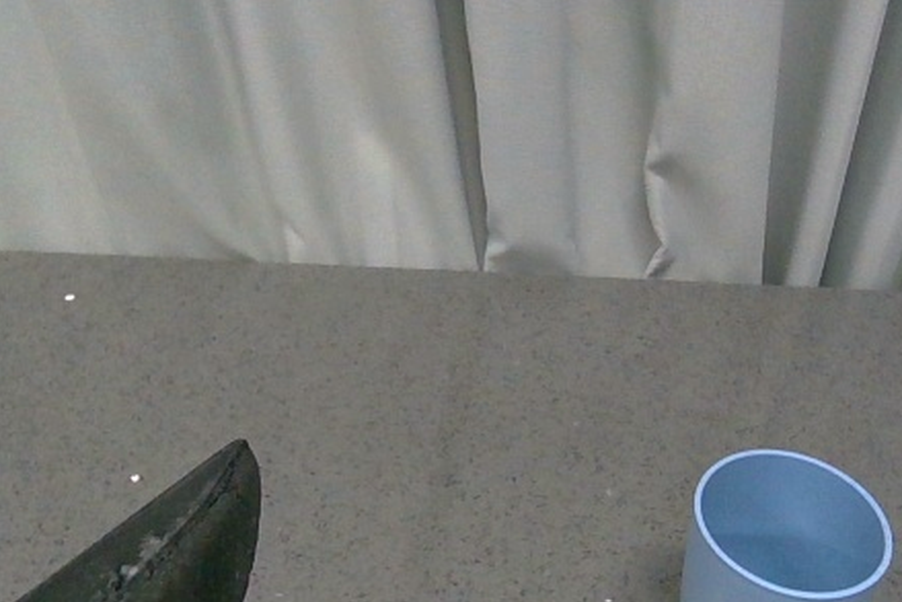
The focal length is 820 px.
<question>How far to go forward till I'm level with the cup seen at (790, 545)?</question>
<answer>Approximately 19.7 centimetres.</answer>
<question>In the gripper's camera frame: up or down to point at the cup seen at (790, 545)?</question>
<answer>Down.</answer>
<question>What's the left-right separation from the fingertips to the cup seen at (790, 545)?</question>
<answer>Right 11.4 centimetres.</answer>
